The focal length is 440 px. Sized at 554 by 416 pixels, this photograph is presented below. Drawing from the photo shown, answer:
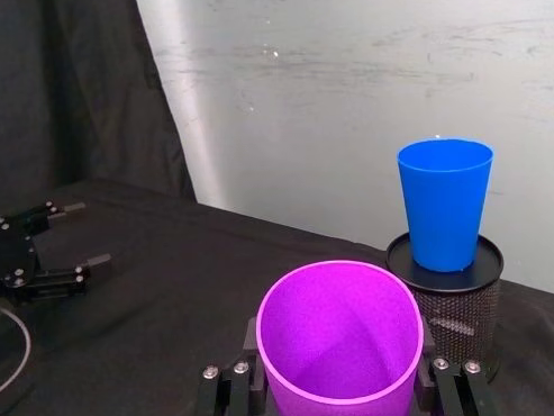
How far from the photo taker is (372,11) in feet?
2.260

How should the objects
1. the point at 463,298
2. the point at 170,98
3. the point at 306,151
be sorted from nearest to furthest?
the point at 463,298
the point at 306,151
the point at 170,98

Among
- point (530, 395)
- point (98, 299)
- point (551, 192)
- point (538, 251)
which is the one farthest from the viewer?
point (538, 251)

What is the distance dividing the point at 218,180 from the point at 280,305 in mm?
975

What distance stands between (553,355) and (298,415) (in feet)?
1.014

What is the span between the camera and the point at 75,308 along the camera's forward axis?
500mm

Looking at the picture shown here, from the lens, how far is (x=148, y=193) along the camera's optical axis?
2.509ft

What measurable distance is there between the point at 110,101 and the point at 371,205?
566 mm

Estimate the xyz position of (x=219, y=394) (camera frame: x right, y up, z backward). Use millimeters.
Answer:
(-17, -57, -138)

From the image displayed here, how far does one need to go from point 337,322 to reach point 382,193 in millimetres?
694

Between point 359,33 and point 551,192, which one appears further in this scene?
point 359,33

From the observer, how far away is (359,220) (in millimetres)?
898

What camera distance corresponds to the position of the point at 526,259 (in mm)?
713

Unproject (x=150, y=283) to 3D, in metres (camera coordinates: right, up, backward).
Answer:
(-0.145, -0.087, -0.522)

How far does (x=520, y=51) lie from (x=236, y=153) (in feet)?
2.064

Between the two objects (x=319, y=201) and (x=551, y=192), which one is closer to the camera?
(x=551, y=192)

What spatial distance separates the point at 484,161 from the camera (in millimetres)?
283

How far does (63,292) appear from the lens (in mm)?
378

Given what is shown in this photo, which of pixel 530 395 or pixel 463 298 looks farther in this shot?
pixel 530 395

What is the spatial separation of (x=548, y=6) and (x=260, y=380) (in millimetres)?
625

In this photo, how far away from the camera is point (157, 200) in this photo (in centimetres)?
73.4

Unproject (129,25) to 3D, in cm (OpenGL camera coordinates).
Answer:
(-29.3, 36.4, -88.2)

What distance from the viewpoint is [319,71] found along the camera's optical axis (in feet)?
2.619
